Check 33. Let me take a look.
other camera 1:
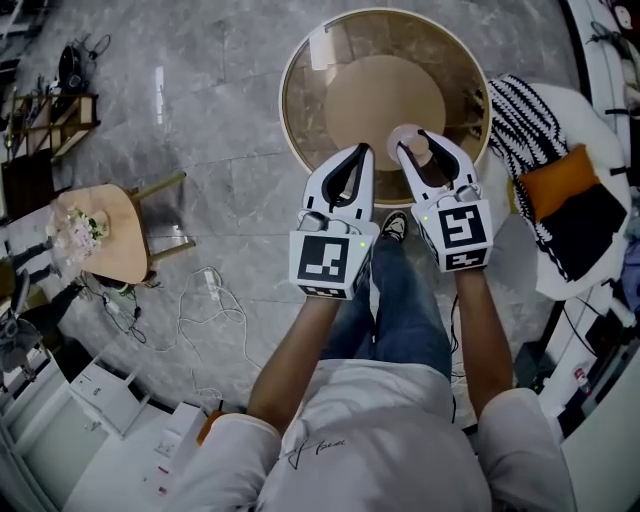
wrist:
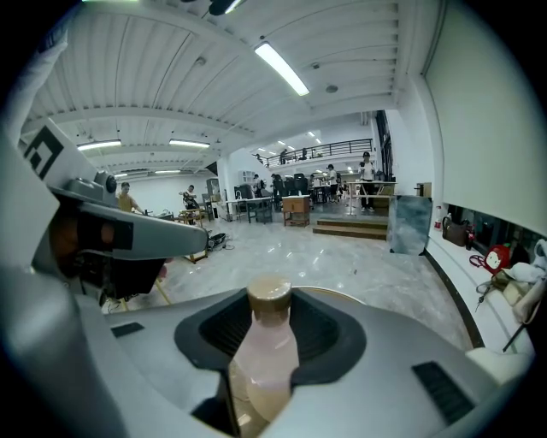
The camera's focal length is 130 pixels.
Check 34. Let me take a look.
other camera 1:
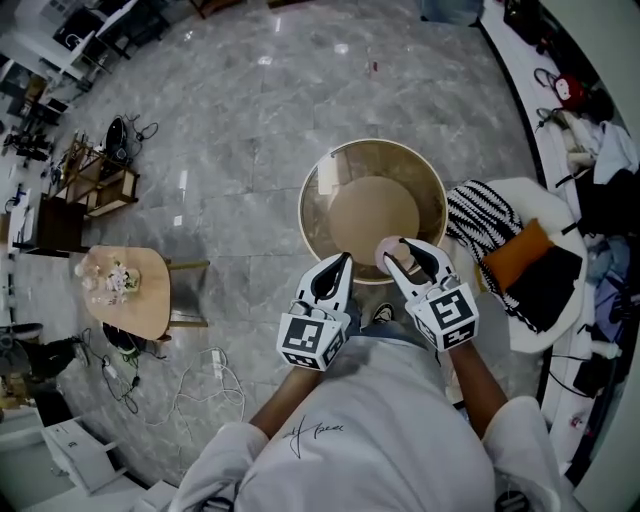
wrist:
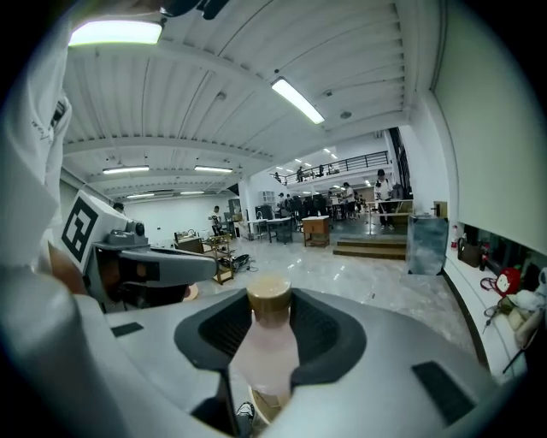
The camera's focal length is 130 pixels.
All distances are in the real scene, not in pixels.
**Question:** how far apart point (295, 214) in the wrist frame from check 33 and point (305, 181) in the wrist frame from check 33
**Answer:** 0.99m.

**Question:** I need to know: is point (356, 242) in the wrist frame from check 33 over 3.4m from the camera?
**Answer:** Nope.

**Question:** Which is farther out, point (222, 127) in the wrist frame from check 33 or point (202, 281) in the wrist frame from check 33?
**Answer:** Point (222, 127) in the wrist frame from check 33.

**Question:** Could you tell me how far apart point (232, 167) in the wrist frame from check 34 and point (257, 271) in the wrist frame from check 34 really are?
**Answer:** 3.62m.

